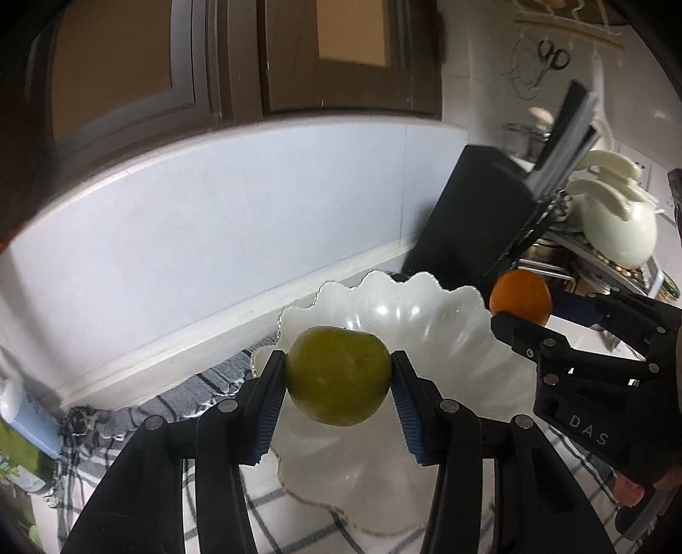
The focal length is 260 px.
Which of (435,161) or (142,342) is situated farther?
(435,161)

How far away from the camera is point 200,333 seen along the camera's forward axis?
0.906 ft

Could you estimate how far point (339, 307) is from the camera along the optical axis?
301 millimetres

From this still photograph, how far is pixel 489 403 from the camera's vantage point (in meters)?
0.22

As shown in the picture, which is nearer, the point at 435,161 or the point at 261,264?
the point at 261,264

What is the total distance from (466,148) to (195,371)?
40.8 cm

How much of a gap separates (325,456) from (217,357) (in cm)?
17.7

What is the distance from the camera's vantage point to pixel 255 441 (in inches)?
2.50

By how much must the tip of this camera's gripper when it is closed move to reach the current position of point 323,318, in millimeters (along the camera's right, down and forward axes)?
(-16, -3, 160)

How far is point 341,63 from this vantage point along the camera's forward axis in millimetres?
264

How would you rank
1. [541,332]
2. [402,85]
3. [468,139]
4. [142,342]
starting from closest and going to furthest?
[541,332] → [142,342] → [402,85] → [468,139]

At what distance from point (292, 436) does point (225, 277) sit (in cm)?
18.0

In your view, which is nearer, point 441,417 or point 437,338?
point 441,417

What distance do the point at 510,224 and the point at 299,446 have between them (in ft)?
0.96

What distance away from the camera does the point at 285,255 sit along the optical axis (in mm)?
307

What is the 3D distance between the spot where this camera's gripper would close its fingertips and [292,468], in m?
0.10

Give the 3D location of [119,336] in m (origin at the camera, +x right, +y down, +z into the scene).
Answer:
(-0.247, 0.053, 0.217)

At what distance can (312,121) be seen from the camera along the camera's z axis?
10.07 inches

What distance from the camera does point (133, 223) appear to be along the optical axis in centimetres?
18.1

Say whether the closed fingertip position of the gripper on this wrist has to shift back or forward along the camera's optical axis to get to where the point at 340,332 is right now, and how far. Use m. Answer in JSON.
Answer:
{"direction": "back", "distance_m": 0.026}

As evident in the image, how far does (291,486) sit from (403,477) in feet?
0.34

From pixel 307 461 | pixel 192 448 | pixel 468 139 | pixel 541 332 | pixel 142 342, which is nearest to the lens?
pixel 192 448

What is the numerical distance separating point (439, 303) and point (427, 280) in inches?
1.26

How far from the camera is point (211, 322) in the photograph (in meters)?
0.28

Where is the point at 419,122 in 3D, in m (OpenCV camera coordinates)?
(0.127, -0.260, 0.335)

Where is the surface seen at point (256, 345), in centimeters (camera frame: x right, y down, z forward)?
(-10.1, 6.9, 31.0)

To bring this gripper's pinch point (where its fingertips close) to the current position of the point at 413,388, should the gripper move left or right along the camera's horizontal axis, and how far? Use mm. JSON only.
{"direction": "right", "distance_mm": 26}
